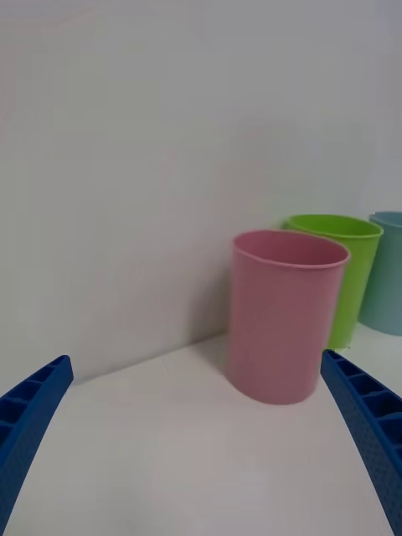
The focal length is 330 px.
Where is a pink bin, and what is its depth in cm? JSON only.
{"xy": [285, 314], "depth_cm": 42.4}
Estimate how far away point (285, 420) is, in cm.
46.0
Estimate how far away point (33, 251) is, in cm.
42.3
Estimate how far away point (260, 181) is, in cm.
57.1
